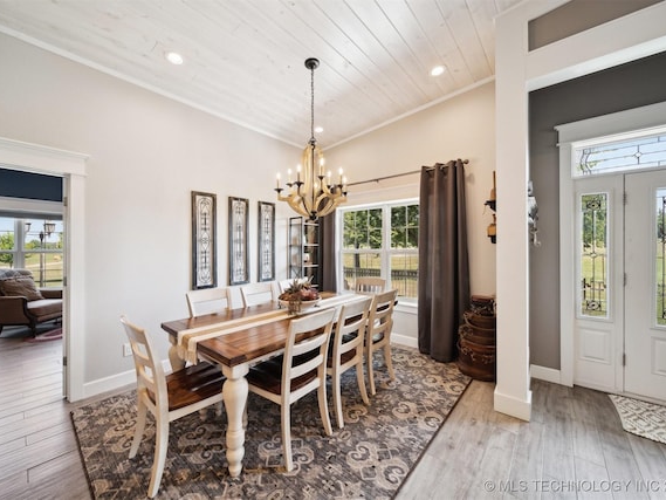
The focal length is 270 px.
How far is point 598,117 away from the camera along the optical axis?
249 centimetres

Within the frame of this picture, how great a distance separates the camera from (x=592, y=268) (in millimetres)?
2634

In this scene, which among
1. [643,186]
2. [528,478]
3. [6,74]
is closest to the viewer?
[528,478]

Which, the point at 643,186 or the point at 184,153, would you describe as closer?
the point at 643,186

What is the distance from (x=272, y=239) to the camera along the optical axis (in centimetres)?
403

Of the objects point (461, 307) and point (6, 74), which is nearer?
point (6, 74)

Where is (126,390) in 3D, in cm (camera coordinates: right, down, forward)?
(-200, 136, 252)

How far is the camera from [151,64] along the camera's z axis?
2466 millimetres

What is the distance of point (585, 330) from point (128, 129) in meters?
4.89

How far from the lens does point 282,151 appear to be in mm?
4188

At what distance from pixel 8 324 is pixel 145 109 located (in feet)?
13.2

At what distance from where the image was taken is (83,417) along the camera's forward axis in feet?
6.88

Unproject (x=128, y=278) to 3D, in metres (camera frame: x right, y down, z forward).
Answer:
(-2.09, 0.28, 2.65)

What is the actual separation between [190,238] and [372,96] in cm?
274

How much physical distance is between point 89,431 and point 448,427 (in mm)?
2671

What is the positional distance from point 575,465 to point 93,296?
12.8 feet

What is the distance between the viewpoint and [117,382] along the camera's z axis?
2.56 m

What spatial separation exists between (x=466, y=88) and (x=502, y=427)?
134 inches

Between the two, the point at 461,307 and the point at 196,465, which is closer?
the point at 196,465

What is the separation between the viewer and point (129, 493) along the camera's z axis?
1423 mm

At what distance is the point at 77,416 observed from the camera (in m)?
2.11

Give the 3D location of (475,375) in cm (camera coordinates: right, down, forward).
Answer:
(144, 127, 279)

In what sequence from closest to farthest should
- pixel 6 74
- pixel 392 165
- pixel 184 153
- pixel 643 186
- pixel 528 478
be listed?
pixel 528 478, pixel 6 74, pixel 643 186, pixel 184 153, pixel 392 165
